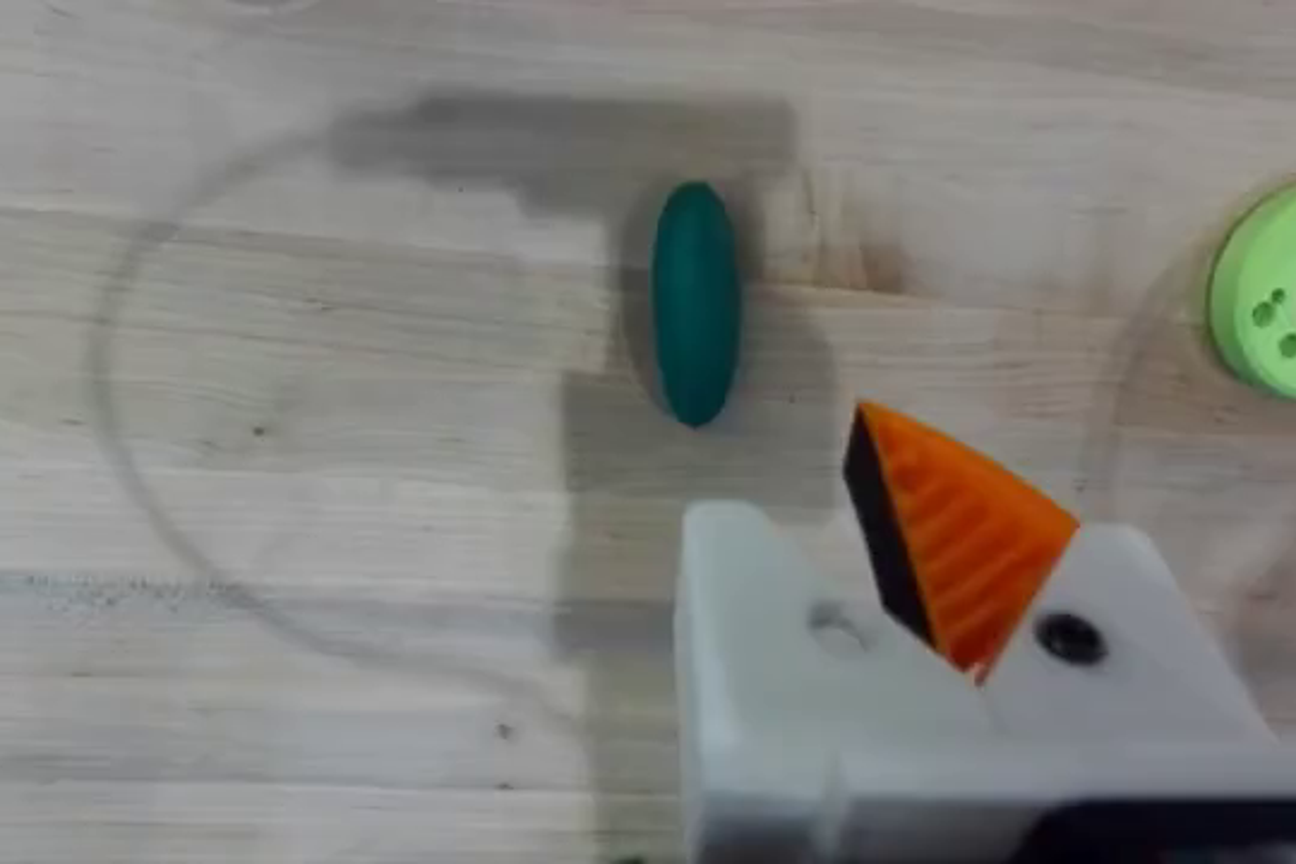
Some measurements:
From the image, the width of the vegetable is estimated at 3.4 centimeters.
The bare holder at pixel (1244, 294) and the vegetable at pixel (697, 303) sit about 23.1 centimeters from each other.
The length of the vegetable is about 8.9 centimeters.
In this image, the depth of the bare holder is roughly 35.8 centimeters.
